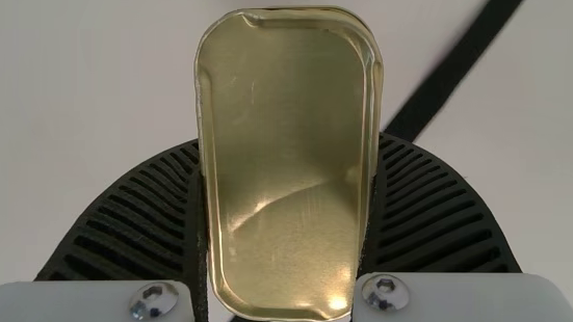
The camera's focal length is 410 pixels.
true width of the can (inches) = 1.8
the can long side (inches) = 3.3
the can distance from lens (inches) = 3.9
